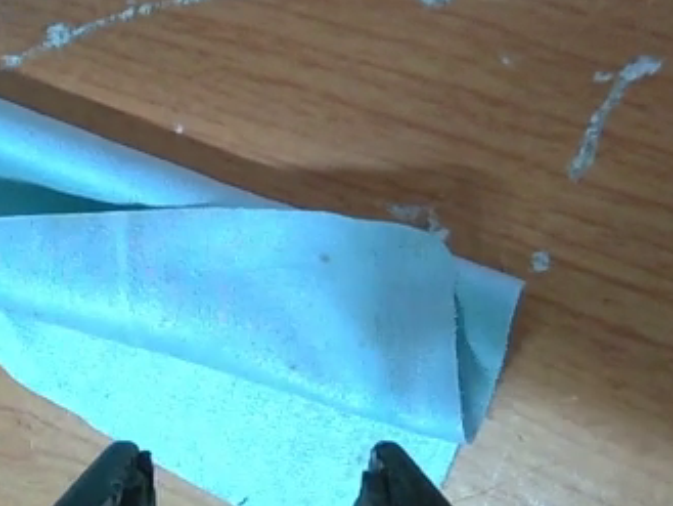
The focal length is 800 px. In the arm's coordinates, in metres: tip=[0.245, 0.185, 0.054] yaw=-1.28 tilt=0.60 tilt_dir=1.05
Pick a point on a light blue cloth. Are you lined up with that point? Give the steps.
Light blue cloth: at (232, 330)
Spot straight below the gripper: (354, 387)
Offset right in the image ≈ -0.022 m
Offset up in the image ≈ 0.008 m
Image right, in the arm's axes = (cos(yaw), sin(yaw)) = (cos(-1.28), sin(-1.28)) = (0.287, -0.958)
Image up, in the arm's axes = (-sin(yaw), cos(yaw)) = (0.958, 0.287)
Move = offset right × image right + offset up × image up = -0.022 × (0.287, -0.958) + 0.008 × (0.958, 0.287) = (0.001, 0.023) m
New position = tip + move = (0.245, 0.185) + (0.001, 0.023) = (0.246, 0.208) m
Distance to move = √(0.001² + 0.023²) = 0.023 m
Lined up (within 0.02 m)? 0.023 ≥ 0.02, so no
